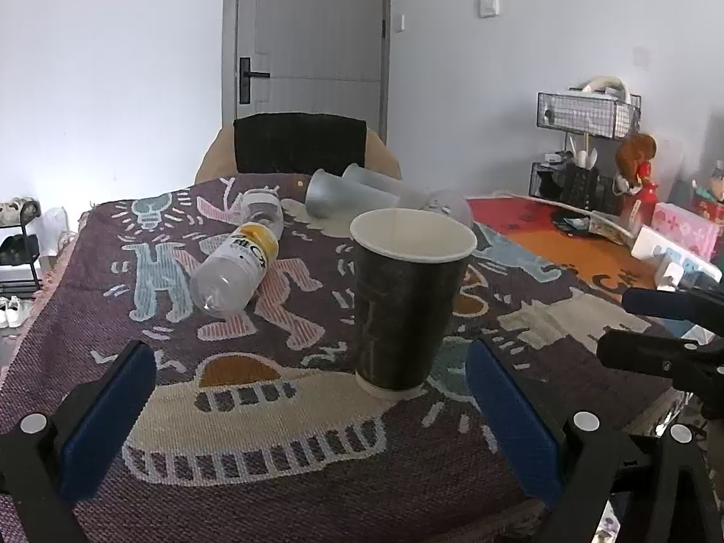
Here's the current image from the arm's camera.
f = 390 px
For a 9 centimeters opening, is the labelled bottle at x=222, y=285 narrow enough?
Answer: yes
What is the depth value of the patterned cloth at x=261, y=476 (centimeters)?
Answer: Somewhere near 21.4 centimeters.
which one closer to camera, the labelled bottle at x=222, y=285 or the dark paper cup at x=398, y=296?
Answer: The nearer one is the dark paper cup.
